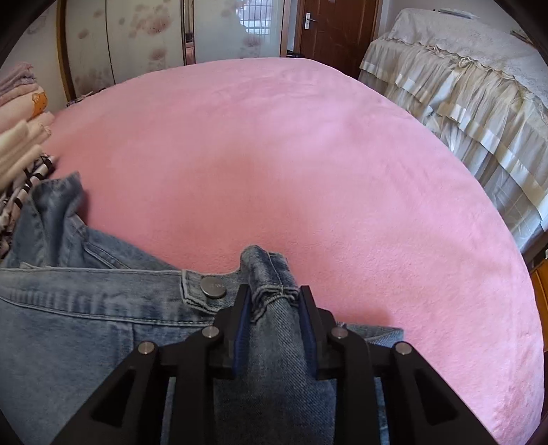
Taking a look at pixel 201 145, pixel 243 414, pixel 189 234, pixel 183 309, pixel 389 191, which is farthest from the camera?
pixel 201 145

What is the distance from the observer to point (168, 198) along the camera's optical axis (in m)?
0.168

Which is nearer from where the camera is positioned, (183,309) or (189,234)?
(183,309)

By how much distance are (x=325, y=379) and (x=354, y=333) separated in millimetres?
21

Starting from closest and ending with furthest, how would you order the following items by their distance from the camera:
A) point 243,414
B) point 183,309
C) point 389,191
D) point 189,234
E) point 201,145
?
point 243,414 < point 183,309 < point 189,234 < point 389,191 < point 201,145

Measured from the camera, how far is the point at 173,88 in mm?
457

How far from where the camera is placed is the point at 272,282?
102 millimetres

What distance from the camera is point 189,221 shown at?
15.2 centimetres

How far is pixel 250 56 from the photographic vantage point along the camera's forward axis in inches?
49.79

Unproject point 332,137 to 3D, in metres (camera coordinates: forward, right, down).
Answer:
(0.240, 0.071, -0.104)

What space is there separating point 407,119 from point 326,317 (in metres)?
0.414

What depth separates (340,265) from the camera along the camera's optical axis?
13.0 cm

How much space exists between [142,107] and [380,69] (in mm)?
1271

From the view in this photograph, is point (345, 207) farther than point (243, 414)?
Yes

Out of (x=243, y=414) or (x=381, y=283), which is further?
(x=381, y=283)

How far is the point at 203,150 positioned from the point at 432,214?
0.243 m

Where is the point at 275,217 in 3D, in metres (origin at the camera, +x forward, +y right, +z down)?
(0.156, 0.001, -0.004)

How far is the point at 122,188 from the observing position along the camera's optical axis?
0.588 feet

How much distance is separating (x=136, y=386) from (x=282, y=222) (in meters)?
0.131

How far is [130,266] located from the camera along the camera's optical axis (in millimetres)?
116

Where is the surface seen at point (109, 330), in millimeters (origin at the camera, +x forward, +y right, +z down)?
(86, -96, 61)

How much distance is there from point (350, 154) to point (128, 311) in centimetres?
24.2

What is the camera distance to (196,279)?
115 mm
